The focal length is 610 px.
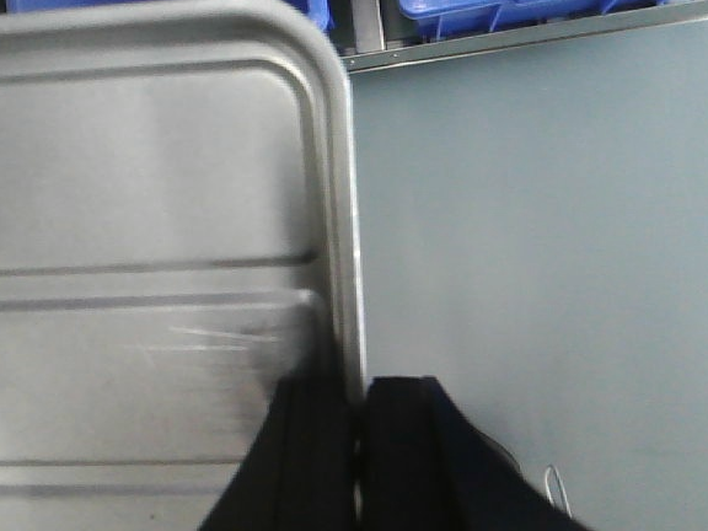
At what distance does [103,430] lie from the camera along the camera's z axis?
0.135 meters

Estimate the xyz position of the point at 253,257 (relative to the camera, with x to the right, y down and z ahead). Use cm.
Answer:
(-2.0, -0.2, 12.1)

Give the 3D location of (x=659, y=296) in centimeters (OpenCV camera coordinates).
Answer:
(47.5, 4.9, 95.8)

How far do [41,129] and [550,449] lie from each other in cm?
99.0

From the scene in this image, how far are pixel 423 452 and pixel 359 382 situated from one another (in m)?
0.024

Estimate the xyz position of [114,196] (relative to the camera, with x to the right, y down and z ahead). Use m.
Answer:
(-0.047, -0.014, 0.119)

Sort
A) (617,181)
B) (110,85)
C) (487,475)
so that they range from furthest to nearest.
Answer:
(617,181)
(110,85)
(487,475)

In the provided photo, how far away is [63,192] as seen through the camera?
0.392 ft

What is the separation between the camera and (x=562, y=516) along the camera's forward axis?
72 mm

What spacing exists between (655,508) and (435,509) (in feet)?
3.491

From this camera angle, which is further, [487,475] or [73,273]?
[73,273]

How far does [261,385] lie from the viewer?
0.129 meters

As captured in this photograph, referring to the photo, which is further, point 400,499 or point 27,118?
point 27,118

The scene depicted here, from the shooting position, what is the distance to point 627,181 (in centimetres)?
95.4

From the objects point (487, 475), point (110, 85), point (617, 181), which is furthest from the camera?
point (617, 181)

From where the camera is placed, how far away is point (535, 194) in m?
0.961

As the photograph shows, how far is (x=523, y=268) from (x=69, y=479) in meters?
0.889

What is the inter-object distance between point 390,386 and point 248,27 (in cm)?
6.7

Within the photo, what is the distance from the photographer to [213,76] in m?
0.112

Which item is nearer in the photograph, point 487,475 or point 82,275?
point 487,475

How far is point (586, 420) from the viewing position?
0.969m

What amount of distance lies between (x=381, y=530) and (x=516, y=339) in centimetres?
92.9

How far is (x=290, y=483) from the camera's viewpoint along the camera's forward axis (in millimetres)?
82
